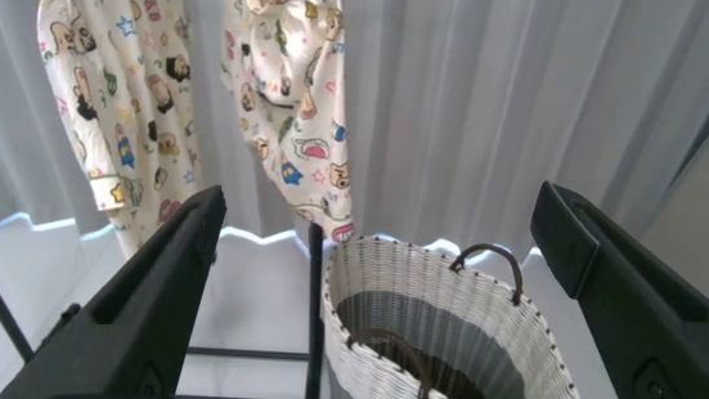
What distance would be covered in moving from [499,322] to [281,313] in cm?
69.8

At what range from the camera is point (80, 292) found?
4.181 ft

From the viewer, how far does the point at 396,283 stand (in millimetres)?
956

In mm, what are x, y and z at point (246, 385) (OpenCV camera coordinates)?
(-281, 485, 1065)

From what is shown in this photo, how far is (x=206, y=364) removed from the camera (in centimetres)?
110.4

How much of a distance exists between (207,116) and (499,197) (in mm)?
1054

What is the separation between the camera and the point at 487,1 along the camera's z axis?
1.162 m

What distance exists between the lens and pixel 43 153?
140.7 centimetres

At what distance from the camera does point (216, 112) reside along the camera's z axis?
1.323 metres

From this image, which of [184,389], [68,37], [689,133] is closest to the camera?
[68,37]

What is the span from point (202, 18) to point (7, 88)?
2.256ft

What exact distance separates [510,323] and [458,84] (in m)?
0.761

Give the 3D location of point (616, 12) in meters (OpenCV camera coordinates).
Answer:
(0.744, -0.531, 1.178)

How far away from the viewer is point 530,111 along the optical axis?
1338mm

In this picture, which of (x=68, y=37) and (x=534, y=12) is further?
(x=534, y=12)

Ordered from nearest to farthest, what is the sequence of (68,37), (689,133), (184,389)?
(68,37), (184,389), (689,133)

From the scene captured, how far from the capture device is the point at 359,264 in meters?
0.938

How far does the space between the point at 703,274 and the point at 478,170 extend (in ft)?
2.256

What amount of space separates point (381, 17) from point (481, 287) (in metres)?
0.778

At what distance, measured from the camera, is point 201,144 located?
1380 mm

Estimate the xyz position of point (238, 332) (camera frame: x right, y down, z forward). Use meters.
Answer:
(-0.340, 0.391, 1.207)

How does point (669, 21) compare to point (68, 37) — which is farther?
point (669, 21)

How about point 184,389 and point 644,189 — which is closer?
point 184,389
